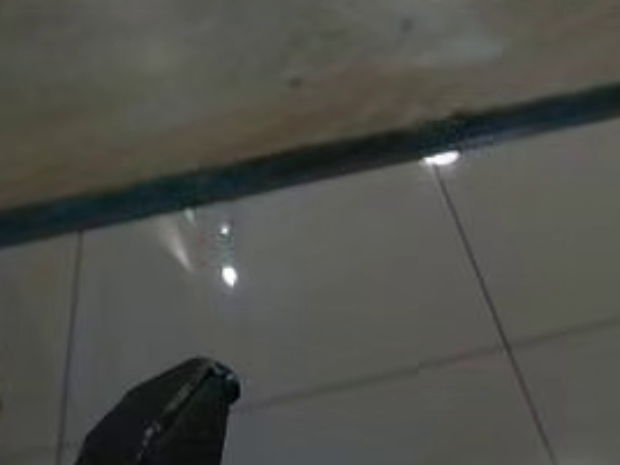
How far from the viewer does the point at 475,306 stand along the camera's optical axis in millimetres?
1170

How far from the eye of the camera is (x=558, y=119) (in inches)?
11.85

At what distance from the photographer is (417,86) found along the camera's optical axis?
32.3cm

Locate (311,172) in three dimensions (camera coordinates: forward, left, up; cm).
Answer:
(30.6, -0.1, 1.9)

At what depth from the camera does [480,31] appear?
34.5 centimetres

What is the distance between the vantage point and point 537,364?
1.080m

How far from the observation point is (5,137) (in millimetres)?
344

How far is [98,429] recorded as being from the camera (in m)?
0.094

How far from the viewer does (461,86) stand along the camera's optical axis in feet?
1.043

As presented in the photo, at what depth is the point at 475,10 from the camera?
358mm
